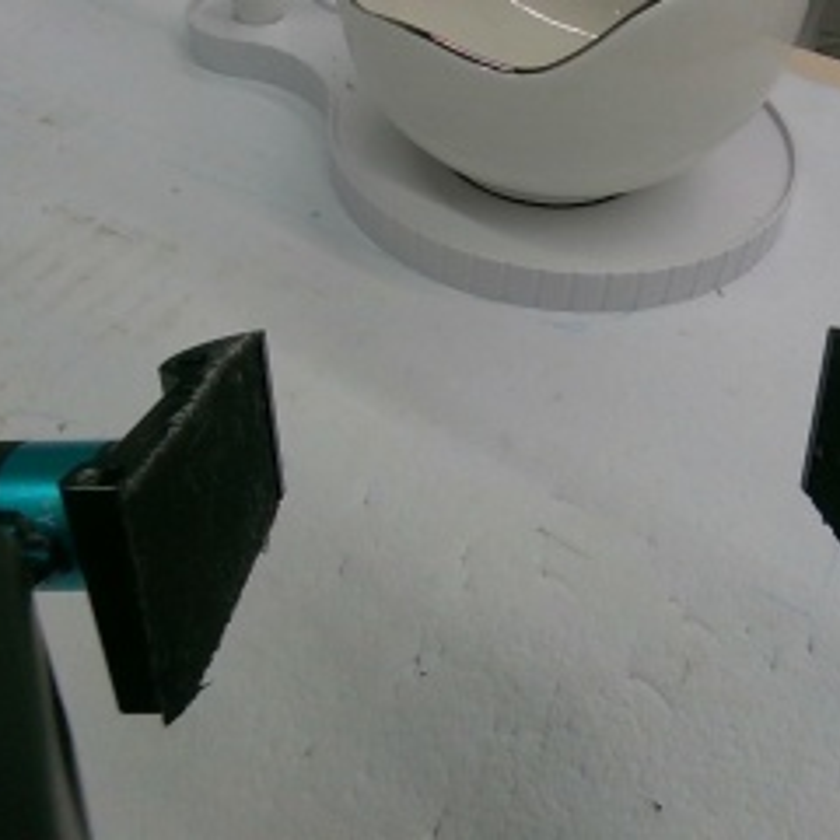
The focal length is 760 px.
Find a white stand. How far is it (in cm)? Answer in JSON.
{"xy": [635, 253], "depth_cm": 23.2}
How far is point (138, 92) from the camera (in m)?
0.296
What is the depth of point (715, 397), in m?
0.213
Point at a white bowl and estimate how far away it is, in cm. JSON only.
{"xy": [568, 96], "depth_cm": 18.4}
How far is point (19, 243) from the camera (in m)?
0.237
